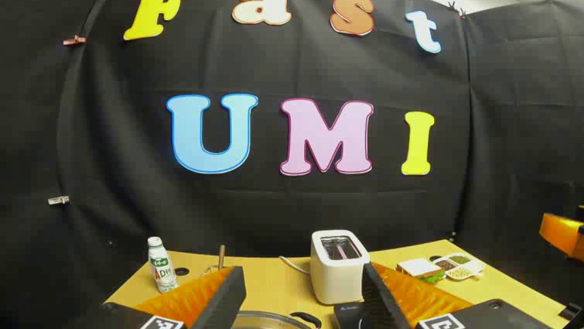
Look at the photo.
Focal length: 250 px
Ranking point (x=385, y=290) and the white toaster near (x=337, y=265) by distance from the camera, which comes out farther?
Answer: the white toaster near (x=337, y=265)
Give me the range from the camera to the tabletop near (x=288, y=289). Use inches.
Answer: 25.1 in
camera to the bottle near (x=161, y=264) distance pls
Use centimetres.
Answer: 53.3 cm
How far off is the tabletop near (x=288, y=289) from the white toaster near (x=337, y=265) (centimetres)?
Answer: 22.0 cm
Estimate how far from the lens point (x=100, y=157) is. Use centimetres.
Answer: 78.0 cm
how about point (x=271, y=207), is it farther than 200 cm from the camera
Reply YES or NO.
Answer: NO
